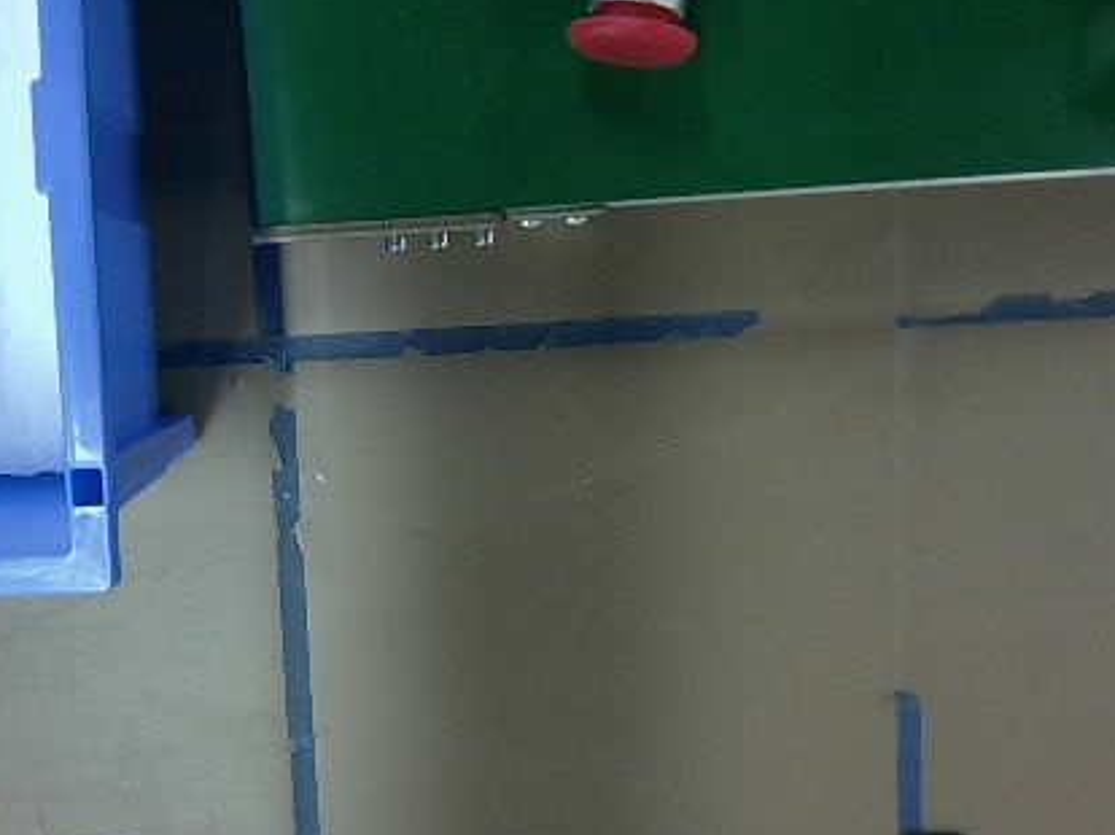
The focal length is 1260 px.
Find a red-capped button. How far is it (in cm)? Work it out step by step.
Location: (634, 36)
Opposite edges: (569, 27), (695, 41)
Size in the image = √((695 - 569)² + (41 - 27)²) = 127 px
Actual size ≈ 3.9 cm
Distance = focal length · actual size / size in the image = 1260 · 3.9 / 127 = 38.7 cm
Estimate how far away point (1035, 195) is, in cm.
47.4
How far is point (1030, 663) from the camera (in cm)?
50.3
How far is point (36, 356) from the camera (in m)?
0.449
